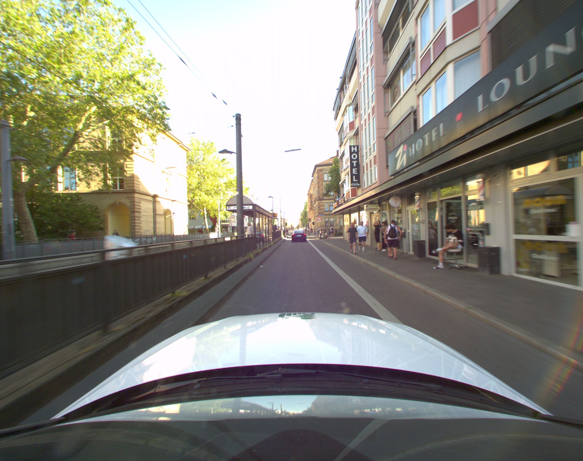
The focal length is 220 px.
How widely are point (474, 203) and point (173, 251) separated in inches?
332

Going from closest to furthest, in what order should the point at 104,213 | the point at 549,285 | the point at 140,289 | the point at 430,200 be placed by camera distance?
the point at 140,289 < the point at 549,285 < the point at 430,200 < the point at 104,213

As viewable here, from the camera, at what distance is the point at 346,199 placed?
2206 centimetres

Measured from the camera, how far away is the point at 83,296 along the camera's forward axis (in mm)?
2312

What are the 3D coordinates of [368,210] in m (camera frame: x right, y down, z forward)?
(5.07, -1.30, 14.45)

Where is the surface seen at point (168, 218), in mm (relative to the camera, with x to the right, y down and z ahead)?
(-18250, -1709, 33312)

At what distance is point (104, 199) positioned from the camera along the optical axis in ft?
85.2

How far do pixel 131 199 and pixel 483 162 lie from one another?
3117 centimetres

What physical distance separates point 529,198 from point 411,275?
139 inches

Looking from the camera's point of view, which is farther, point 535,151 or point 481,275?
point 481,275

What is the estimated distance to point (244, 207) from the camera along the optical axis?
1225 cm

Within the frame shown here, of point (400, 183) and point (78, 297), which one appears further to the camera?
point (400, 183)

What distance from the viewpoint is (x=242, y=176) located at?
9.95 m

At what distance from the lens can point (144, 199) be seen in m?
27.8

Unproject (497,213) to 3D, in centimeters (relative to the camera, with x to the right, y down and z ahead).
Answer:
(564, -47, 602)

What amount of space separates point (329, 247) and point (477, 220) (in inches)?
496

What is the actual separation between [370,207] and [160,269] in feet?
43.3

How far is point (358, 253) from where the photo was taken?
41.7 feet

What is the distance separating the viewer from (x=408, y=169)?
838cm

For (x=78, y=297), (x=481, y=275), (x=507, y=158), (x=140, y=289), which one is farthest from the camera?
(x=481, y=275)

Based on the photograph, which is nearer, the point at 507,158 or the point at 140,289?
the point at 140,289

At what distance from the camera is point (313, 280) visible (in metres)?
6.70

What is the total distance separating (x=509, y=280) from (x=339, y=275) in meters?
4.22
